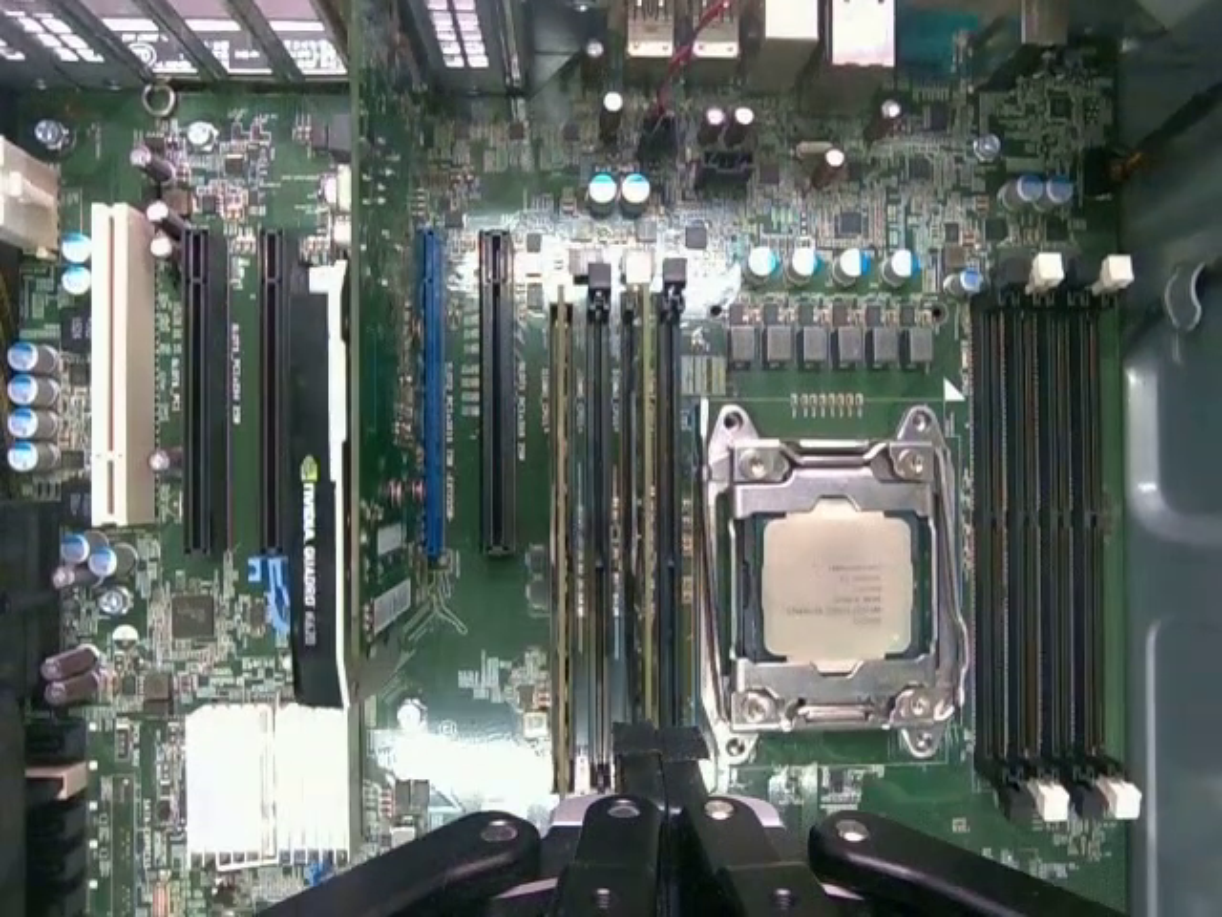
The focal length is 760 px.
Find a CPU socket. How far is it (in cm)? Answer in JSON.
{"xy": [829, 606], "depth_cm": 21.5}
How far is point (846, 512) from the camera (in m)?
0.216
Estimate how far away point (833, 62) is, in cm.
19.4
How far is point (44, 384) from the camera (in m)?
0.207
